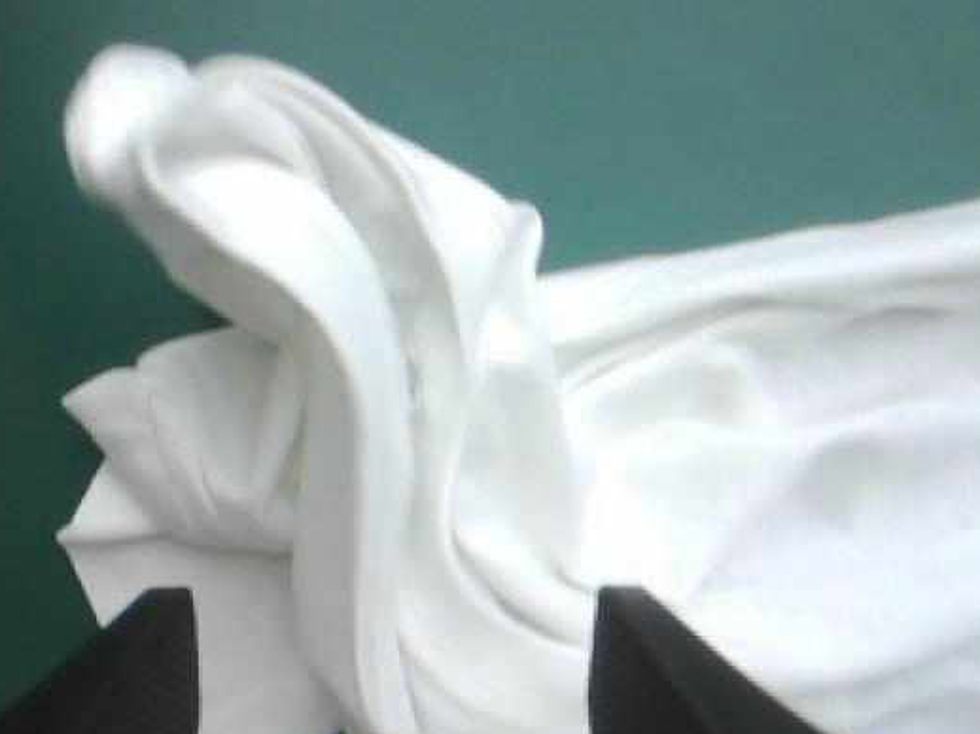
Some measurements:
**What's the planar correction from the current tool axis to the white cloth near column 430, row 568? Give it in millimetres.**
right: 9 mm, then down: 51 mm

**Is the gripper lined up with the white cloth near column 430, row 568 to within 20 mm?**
nope

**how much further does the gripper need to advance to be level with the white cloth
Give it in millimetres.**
108 mm

